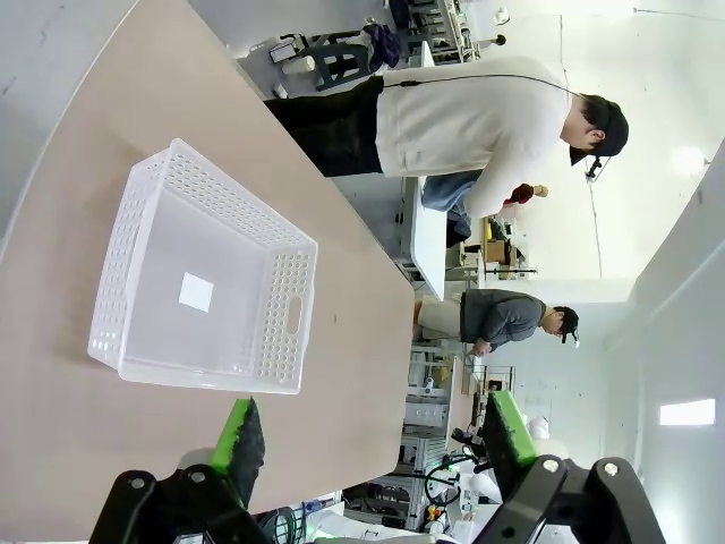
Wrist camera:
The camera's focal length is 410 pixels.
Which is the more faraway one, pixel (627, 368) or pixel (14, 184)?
Pixel (627, 368) is further away.
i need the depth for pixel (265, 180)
It's about 572 mm away.
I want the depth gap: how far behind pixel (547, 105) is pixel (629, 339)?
2741 mm farther.
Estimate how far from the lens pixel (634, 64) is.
I'd say 3032 mm.
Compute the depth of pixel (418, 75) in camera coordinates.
It's about 1005 mm away.
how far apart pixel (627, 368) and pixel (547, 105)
It comes to 3777 mm.
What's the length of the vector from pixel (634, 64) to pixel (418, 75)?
Somewhere around 3616 mm.
